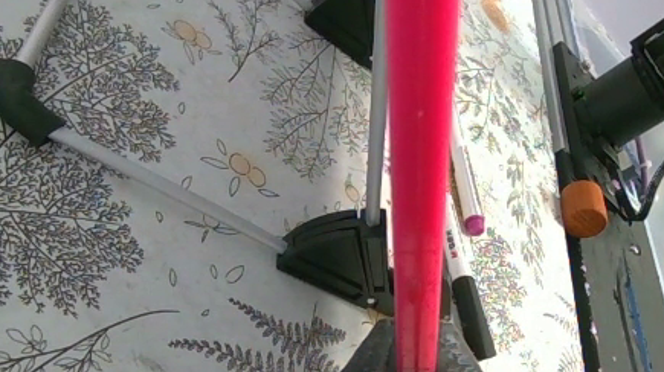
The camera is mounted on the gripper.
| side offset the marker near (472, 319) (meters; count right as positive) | 0.024 |
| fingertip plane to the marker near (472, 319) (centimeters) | 8.6 |
